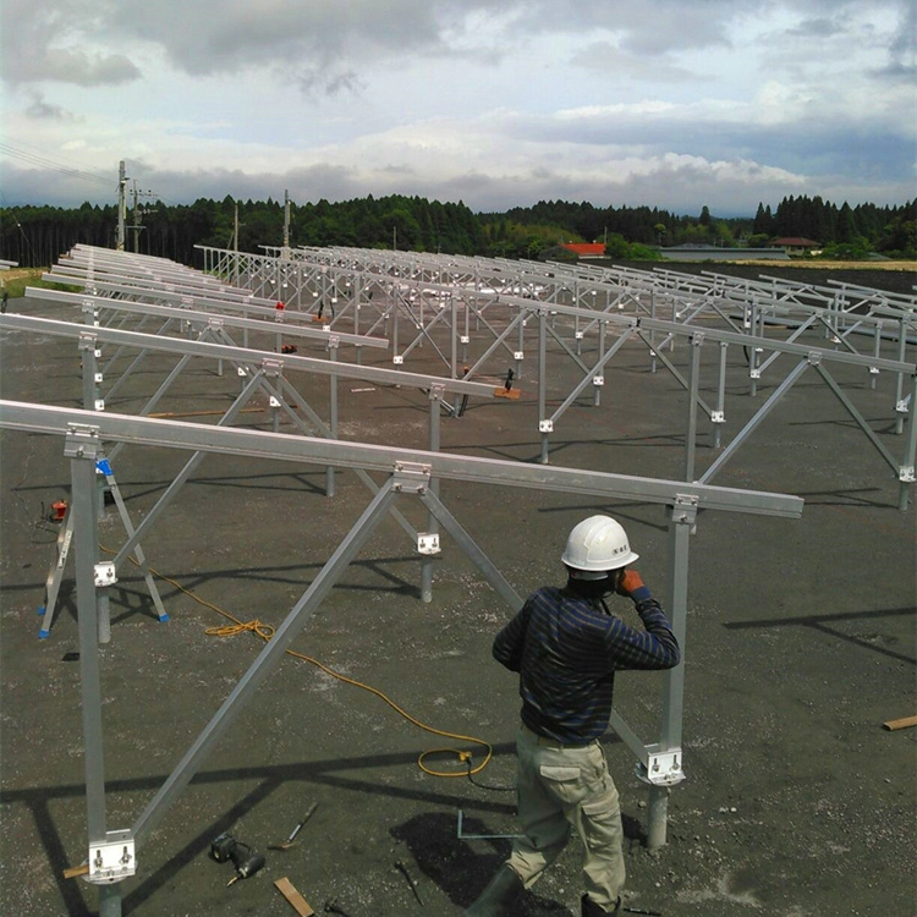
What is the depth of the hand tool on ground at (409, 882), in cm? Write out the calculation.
Opposite edges: (396, 861), (423, 904)
Physical size ≈ 23.6 cm
Size in pixels = sqrt((423 - 396)^2 + (904 - 861)^2) = 51 px
Focal length ≈ 980 px
Distance = focal length * physical size / size in pixels = 980 * 23.6 / 51 = 453.5 cm
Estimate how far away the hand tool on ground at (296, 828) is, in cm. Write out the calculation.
Opposite edges: (272, 849), (318, 803)
Physical size ≈ 31.4 cm
Size in pixels = sqrt((318 - 272)^2 + (849 - 803)^2) = 65 px
Distance = focal length * physical size / size in pixels = 980 * 31.4 / 65 = 473.4 cm
